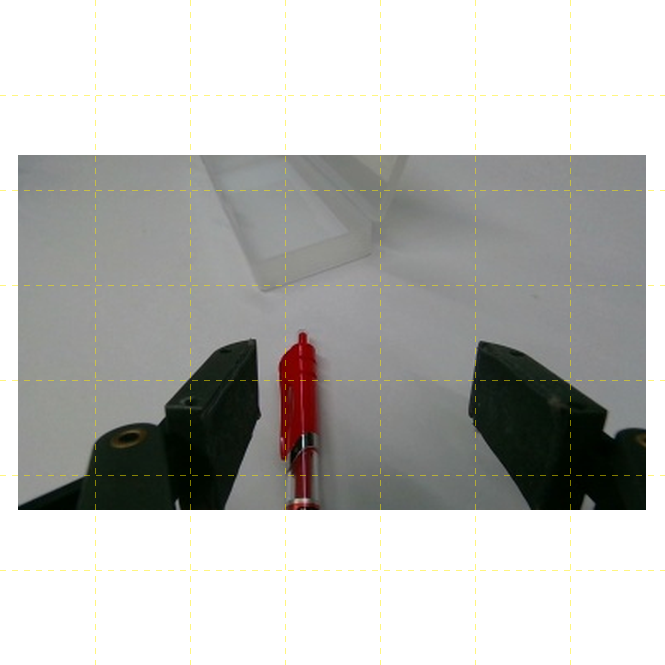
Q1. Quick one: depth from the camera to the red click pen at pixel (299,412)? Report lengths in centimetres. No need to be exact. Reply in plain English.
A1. In this image, the depth of the red click pen at pixel (299,412) is roughly 14 centimetres.

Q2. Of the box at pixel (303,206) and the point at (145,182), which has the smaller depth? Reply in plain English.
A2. Of the box at pixel (303,206) and the point at (145,182), the one in front from the camera's view is the box at pixel (303,206).

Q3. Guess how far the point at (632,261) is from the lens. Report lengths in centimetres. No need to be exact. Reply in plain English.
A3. Measured from the camera, the point at (632,261) is 19 centimetres away.

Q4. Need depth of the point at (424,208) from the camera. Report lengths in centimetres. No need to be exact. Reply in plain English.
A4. The depth of the point at (424,208) is 24 centimetres.

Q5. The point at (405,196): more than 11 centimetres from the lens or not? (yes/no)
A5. yes

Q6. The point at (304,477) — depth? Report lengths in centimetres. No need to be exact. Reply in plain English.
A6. From the lens, the point at (304,477) is about 12 centimetres away.

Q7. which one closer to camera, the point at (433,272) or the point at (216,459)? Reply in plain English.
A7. Depth-wise, of the point at (433,272) and the point at (216,459), the nearer is the point at (216,459).

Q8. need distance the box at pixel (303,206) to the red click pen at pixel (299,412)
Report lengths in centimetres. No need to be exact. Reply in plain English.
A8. From the box at pixel (303,206) to the red click pen at pixel (299,412) it is 17 centimetres.

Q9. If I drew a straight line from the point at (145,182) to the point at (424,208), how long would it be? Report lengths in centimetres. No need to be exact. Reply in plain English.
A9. The Euclidean distance from the point at (145,182) to the point at (424,208) measures 24 centimetres.

